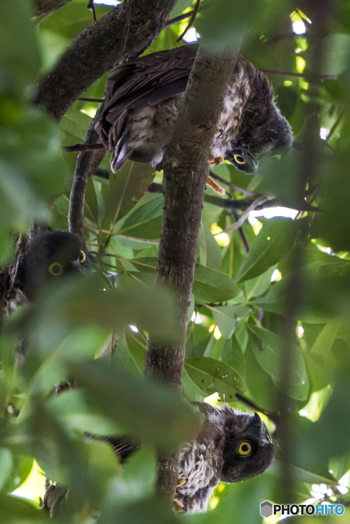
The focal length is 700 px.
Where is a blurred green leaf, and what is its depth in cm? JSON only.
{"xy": [137, 405], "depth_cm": 50.5}
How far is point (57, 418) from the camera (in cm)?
53.4
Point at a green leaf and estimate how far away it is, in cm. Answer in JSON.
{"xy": [106, 308], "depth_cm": 50.9}
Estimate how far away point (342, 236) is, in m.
0.544
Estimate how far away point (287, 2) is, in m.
0.563
